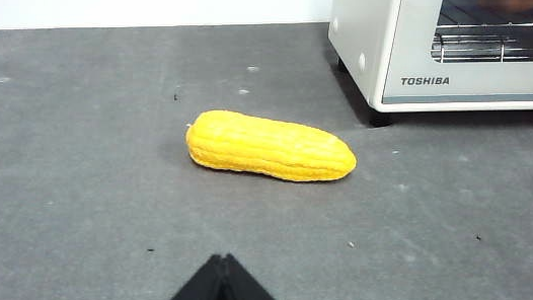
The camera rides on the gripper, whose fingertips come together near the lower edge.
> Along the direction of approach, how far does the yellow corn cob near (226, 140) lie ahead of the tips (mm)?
240
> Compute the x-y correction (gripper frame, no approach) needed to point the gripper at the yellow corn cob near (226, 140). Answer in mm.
3 to the right and 27 down
